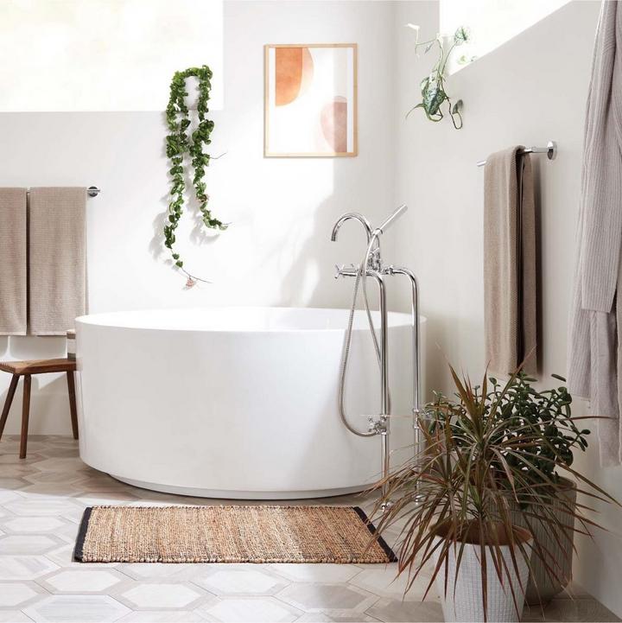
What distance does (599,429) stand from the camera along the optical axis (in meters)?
1.81

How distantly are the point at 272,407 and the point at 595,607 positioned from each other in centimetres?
126

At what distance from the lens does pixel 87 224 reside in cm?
420

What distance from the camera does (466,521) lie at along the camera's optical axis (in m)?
1.84

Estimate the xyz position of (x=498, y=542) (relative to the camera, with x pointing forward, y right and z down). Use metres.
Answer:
(1.71, 0.39, 0.49)

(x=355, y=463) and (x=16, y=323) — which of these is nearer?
(x=355, y=463)

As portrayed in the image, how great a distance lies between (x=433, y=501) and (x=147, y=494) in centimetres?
157

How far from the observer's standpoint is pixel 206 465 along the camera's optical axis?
9.63 ft

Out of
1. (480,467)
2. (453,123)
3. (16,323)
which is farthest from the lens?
(16,323)

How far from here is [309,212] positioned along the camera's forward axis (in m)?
4.29

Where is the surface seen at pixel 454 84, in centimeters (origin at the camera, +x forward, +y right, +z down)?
(328, 58, -91)

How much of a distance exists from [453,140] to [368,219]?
3.56ft

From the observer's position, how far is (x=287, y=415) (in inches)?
114

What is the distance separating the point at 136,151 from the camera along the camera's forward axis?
420 cm

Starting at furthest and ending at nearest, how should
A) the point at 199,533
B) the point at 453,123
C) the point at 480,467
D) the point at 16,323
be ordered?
the point at 16,323 → the point at 453,123 → the point at 199,533 → the point at 480,467

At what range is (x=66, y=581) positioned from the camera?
87.3 inches

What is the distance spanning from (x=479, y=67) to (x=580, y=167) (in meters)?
0.97

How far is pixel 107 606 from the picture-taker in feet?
6.72

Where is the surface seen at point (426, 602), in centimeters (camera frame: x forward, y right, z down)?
(209, 30, 75)

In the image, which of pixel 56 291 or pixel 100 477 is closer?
pixel 100 477

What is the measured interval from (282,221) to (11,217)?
1.36 meters

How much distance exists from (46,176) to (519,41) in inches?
100

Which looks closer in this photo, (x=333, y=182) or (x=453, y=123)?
(x=453, y=123)
